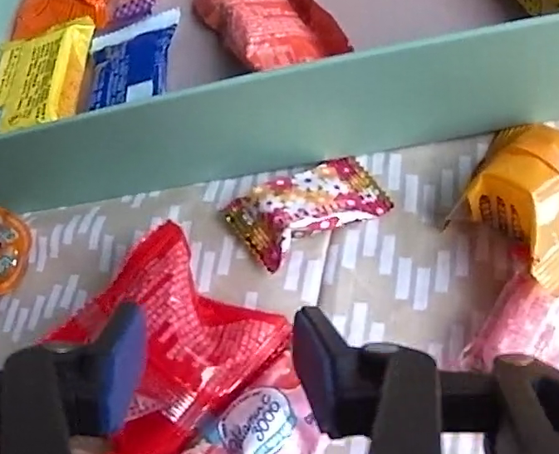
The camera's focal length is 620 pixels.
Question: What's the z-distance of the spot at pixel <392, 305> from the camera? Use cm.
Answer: 21.9 cm

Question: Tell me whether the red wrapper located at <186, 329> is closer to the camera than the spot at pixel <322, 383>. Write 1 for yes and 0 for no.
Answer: 0

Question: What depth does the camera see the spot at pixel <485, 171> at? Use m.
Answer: 0.204 m

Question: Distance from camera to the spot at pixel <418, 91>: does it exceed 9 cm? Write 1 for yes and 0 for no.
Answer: 1

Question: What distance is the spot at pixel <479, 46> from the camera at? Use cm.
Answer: 19.2 cm

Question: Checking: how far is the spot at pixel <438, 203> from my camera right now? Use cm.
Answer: 23.3 cm

